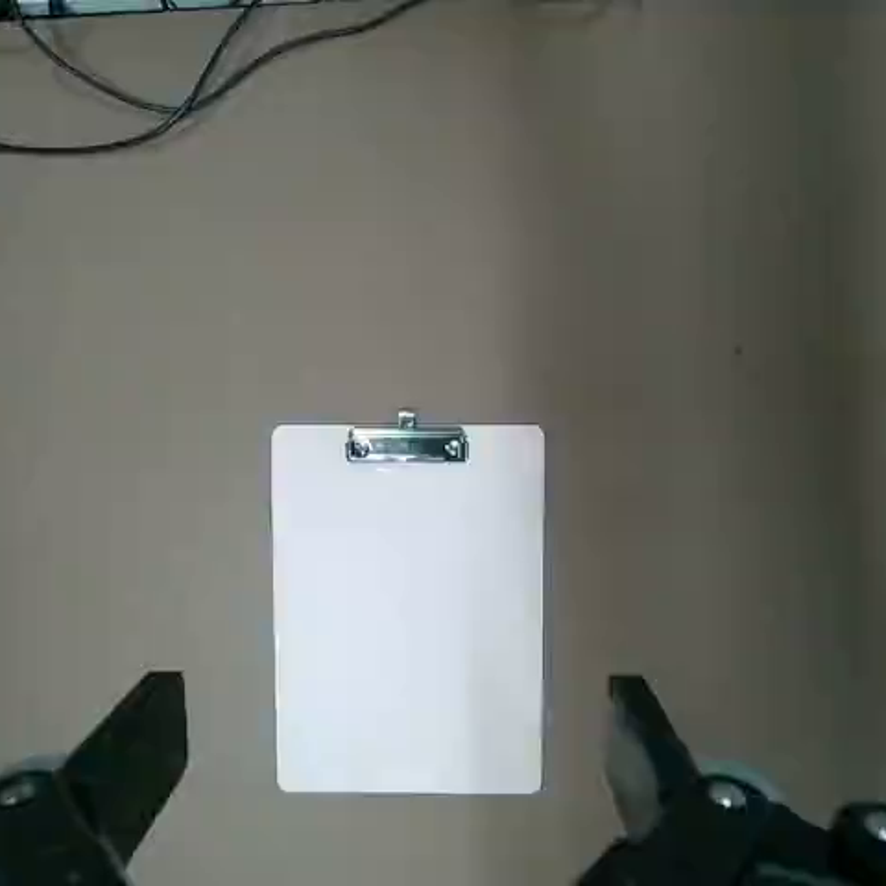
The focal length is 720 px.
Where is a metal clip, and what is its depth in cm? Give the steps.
Location: (405, 442)
Opposite edges: (349, 436), (466, 436)
Apparent size = 466 − 349 = 117 px
Physical size ≈ 9.5 cm
Depth = focal length × physical size ÷ apparent size = 720 × 9.5 ÷ 117 = 58.5 cm
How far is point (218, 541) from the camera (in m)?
0.59
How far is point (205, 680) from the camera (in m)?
0.60
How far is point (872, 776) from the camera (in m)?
0.59
